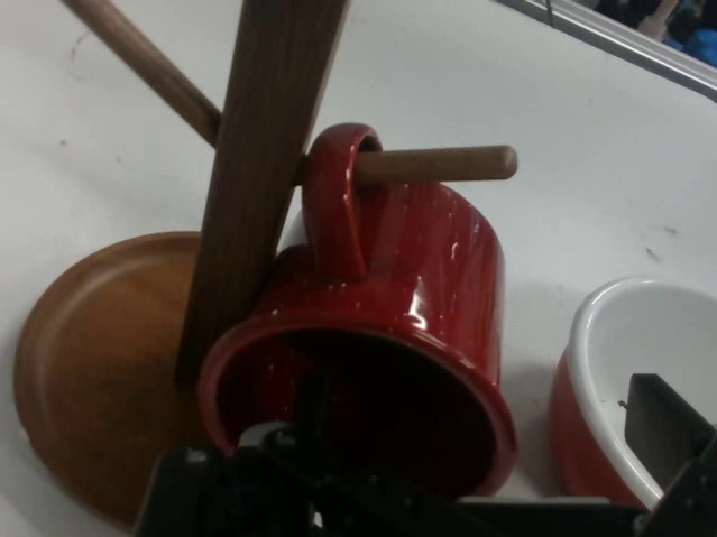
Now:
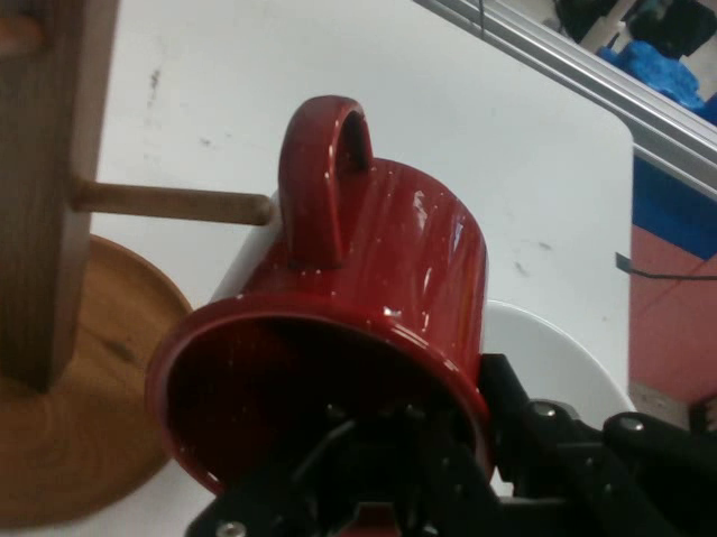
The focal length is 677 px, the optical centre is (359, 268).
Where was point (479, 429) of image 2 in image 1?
moved
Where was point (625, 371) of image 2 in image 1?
out of view
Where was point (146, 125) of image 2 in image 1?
hidden
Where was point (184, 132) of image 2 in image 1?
hidden
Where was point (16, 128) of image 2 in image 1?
[258, 92]
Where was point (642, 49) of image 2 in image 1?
[710, 37]
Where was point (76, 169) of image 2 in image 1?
[307, 137]
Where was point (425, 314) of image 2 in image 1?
moved
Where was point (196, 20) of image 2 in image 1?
hidden
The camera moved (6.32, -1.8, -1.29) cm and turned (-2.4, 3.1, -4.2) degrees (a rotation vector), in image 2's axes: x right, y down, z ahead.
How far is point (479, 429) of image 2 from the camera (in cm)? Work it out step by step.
Match in image 1: it moved, so can't triangulate
Depth by eye ≈ 14.6 cm
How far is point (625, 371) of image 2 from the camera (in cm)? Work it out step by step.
Match in image 1: out of view, so can't triangulate
Depth by eye ≈ 51.0 cm
